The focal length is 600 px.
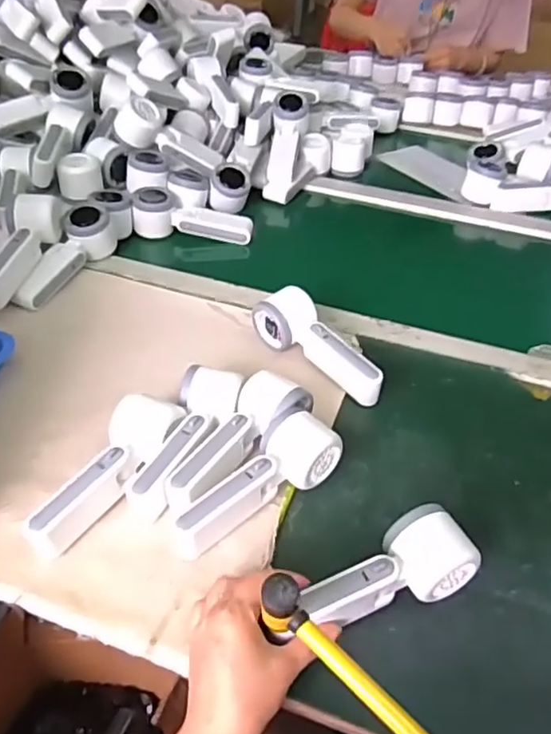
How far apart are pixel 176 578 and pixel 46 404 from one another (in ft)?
0.841

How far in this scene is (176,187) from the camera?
0.881 metres

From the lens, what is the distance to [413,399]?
24.93 inches

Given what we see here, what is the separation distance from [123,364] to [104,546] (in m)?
0.236

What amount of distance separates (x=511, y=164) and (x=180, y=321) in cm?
63.9

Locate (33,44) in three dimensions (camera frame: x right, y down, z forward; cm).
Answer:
(-36.6, -48.5, 93.9)

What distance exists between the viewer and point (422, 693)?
1.368ft

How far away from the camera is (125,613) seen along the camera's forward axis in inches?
17.78

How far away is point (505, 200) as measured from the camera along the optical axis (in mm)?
997

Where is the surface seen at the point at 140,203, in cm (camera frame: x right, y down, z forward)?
(-18.7, -22.3, 84.7)

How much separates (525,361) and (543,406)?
0.068m

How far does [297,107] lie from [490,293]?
1.425 ft

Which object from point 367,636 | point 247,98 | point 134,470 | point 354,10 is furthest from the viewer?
point 354,10

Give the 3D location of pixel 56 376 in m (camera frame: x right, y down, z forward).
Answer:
(-0.237, 0.013, 0.654)

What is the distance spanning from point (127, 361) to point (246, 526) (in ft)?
0.860

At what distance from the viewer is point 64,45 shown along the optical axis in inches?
38.21

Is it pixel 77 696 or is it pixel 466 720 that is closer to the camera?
pixel 466 720

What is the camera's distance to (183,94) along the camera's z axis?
3.299 ft

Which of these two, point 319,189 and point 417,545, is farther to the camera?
point 319,189

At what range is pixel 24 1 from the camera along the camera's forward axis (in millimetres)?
984

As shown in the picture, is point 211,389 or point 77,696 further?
point 77,696

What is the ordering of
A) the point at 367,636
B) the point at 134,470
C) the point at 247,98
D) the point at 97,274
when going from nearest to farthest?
the point at 367,636 < the point at 134,470 < the point at 97,274 < the point at 247,98

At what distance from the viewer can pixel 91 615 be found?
1.477ft
